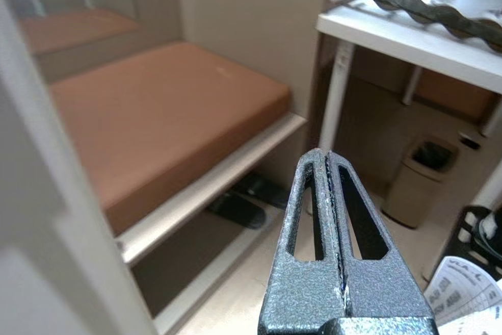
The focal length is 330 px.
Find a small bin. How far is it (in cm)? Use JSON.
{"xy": [430, 158], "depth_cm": 119.9}
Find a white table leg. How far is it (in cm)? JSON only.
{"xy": [346, 46], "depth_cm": 80.7}
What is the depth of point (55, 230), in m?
0.33
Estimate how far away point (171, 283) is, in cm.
91.5
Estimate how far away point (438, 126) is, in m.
1.71
